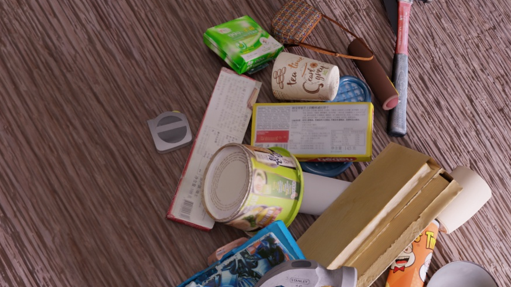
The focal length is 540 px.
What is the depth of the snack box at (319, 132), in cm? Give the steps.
Edges: (251, 132), (372, 132)
Real size: about 19.9 cm
Size in the image = 372 - 251 = 121 px
Depth = focal length * real size / size in the image = 540 * 19.9 / 121 = 88.8 cm
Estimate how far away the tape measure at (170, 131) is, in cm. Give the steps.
Edges: (151, 136), (189, 124)
Real size: about 6.5 cm
Size in the image = sqrt((189 - 151)^2 + (136 - 124)^2) = 40 px
Depth = focal length * real size / size in the image = 540 * 6.5 / 40 = 87.8 cm
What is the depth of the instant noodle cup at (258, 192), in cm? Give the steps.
Edges: (202, 187), (304, 187)
Real size: about 15.2 cm
Size in the image = 304 - 202 = 102 px
Depth = focal length * real size / size in the image = 540 * 15.2 / 102 = 80.5 cm
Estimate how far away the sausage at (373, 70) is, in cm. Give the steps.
Edges: (352, 40), (394, 108)
Real size: about 14.5 cm
Size in the image = sqrt((394 - 352)^2 + (108 - 40)^2) = 80 px
Depth = focal length * real size / size in the image = 540 * 14.5 / 80 = 97.9 cm
